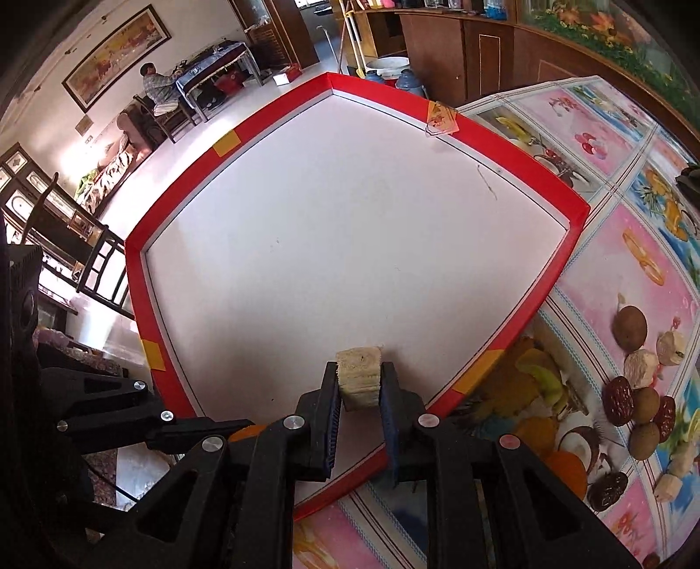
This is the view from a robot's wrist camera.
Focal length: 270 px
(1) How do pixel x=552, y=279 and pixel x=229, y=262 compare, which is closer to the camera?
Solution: pixel x=552, y=279
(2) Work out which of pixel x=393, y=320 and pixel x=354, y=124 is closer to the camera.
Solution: pixel x=393, y=320
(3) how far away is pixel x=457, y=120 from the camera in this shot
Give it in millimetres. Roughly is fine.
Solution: around 147 mm
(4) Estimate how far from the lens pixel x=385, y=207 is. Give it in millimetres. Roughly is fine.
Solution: around 158 mm
